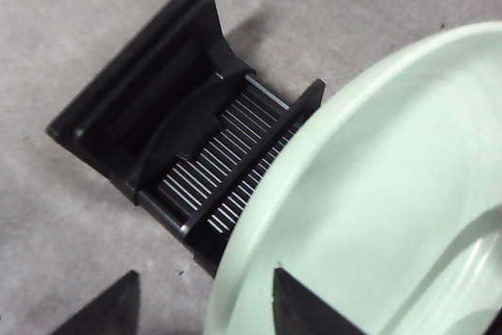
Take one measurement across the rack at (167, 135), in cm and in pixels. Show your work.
Real size ≈ 11.5 cm
Edge pixels: (131, 200), (248, 65)
Apparent size = √((248 - 131)² + (200 - 65)²) = 179 px
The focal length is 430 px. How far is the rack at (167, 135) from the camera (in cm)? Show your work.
Distance = focal length · real size / apparent size = 430 · 11.5 / 179 = 27.6 cm
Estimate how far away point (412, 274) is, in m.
0.197
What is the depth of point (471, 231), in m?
0.202
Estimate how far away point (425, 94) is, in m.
0.162
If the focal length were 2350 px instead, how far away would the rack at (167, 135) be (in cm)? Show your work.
Distance = focal length · real size / apparent size = 2350 · 11.5 / 179 = 151.0 cm
